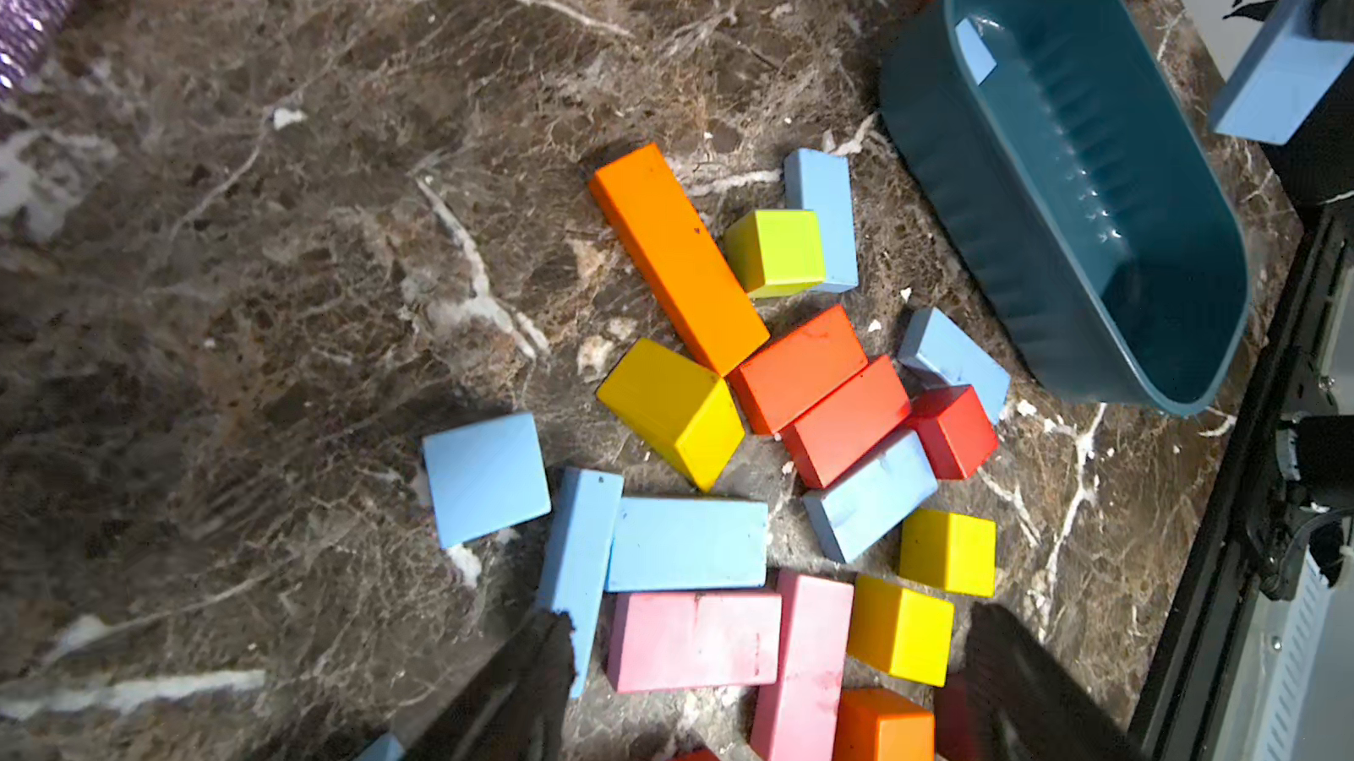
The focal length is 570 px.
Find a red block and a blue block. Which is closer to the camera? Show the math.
Red block: pixel (862, 412), depth ~ 24.9 cm
Blue block: pixel (484, 464), depth ~ 16.5 cm
Comparison: 16.5 < 24.9
Closer to the camera: blue block
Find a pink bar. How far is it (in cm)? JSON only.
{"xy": [794, 718], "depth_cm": 20.8}
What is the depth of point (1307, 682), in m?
0.397
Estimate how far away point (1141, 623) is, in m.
0.332
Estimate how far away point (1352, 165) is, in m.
0.560
